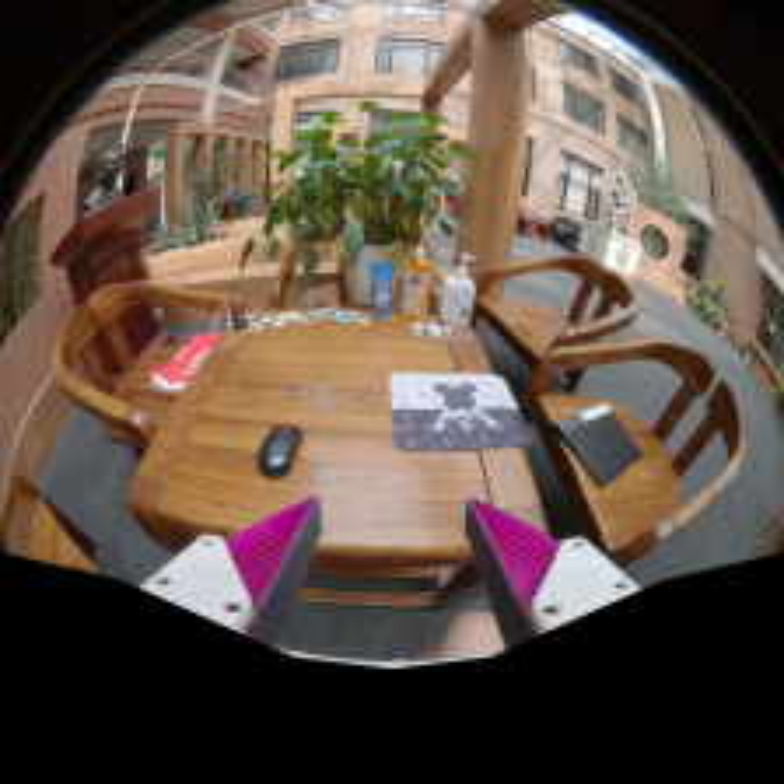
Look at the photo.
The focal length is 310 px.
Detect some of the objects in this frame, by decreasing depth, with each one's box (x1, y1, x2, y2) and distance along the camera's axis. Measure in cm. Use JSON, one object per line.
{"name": "wooden chair", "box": [472, 256, 640, 371], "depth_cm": 122.7}
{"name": "green potted plant", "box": [262, 112, 480, 304], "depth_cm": 102.7}
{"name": "white pump bottle", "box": [441, 252, 476, 326], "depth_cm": 77.1}
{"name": "blue tube", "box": [371, 262, 396, 322], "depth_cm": 75.0}
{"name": "red and white bag", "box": [150, 332, 224, 396], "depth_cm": 72.8}
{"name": "black notebook", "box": [553, 402, 640, 486], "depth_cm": 70.7}
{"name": "gray mouse pad", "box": [388, 374, 532, 452], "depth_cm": 55.8}
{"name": "black computer mouse", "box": [259, 424, 304, 480], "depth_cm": 43.4}

